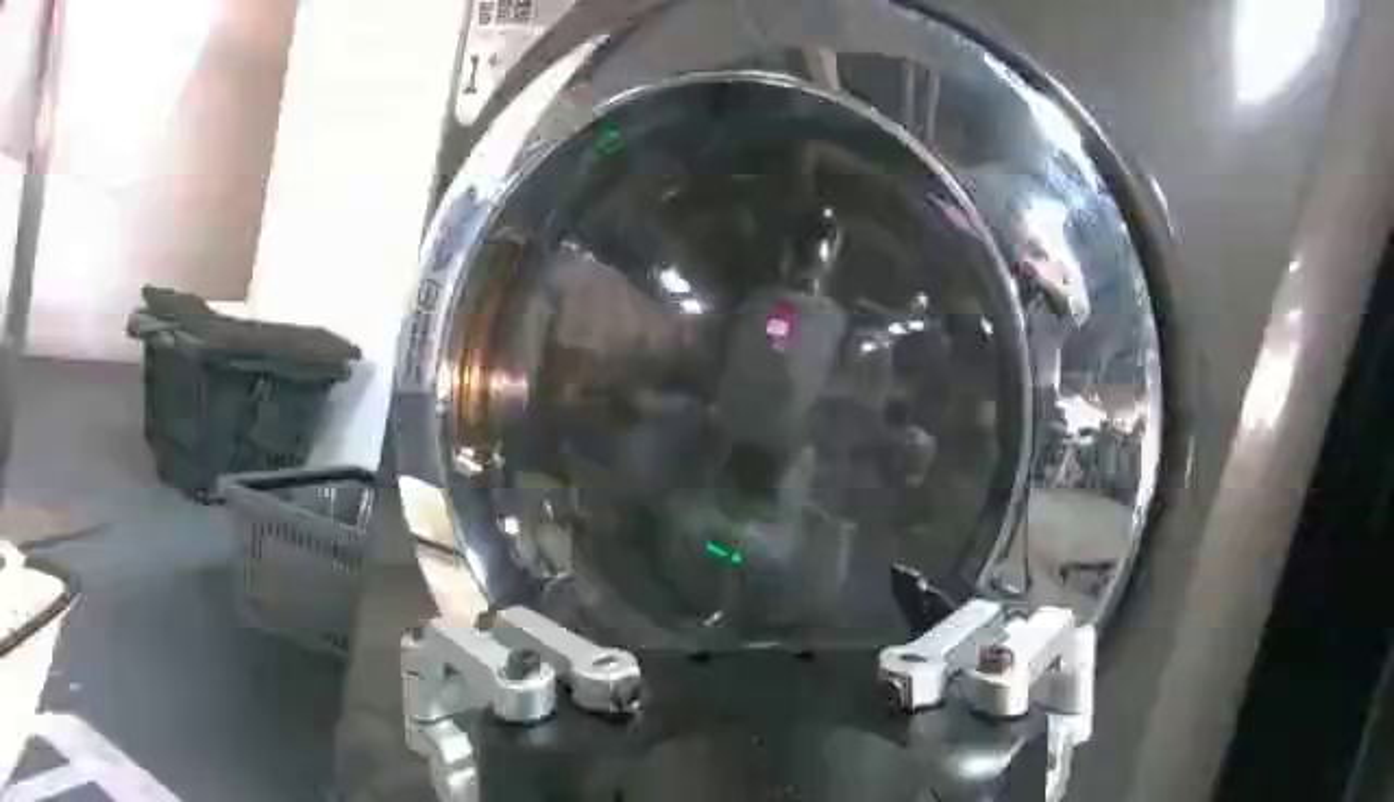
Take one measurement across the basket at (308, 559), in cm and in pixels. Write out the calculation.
Physical size: about 29.1 cm
Edges: (297, 471), (297, 641)
Size in pixels = 641 - 471 = 170 px
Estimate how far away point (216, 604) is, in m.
1.166
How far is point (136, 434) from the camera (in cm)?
203.5
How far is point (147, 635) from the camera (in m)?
1.032
